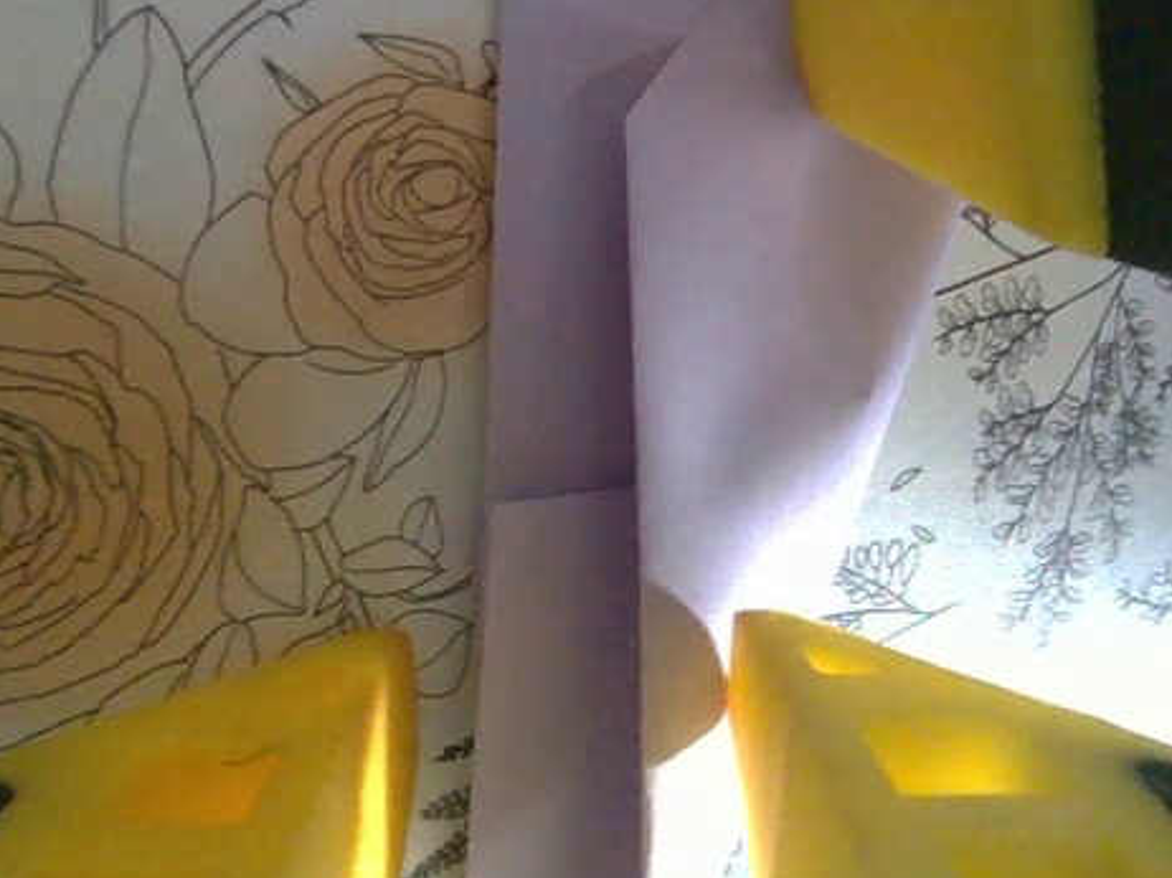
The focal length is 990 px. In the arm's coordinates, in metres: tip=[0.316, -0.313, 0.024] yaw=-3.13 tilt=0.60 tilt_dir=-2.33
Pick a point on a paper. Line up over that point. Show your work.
Paper: at (115, 36)
Where the gripper would land: (540, 639)
Offset right in the image ≈ -0.038 m
Offset up in the image ≈ 0.057 m
Image right, in the arm's axes = (cos(yaw), sin(yaw)) = (cos(-3.13), sin(-3.13)) = (-1.000, -0.012)
Image up, in the arm's axes = (-sin(yaw), cos(yaw)) = (0.012, -1.000)
Move = offset right × image right + offset up × image up = -0.038 × (-1.000, -0.012) + 0.057 × (0.012, -1.000) = (0.039, -0.057) m
New position = tip + move = (0.316, -0.313) + (0.039, -0.057) = (0.355, -0.370) m
Length of the move = √(0.039² + (-0.057)²) = 0.069 m
Lined up before the move (within 0.02 m)? 0.069 ≥ 0.02, so no
